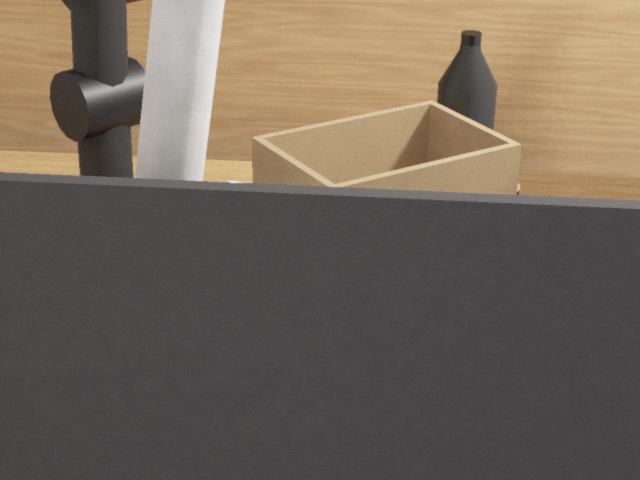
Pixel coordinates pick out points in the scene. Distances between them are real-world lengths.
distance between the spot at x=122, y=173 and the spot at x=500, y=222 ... 0.9 m
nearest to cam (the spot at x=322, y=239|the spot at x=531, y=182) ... The spot at x=322, y=239
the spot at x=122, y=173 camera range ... 1.9 m
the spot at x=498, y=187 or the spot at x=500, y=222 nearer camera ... The spot at x=500, y=222
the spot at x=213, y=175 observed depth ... 2.1 m
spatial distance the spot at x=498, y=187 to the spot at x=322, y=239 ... 0.5 m
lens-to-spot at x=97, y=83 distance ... 1.8 m
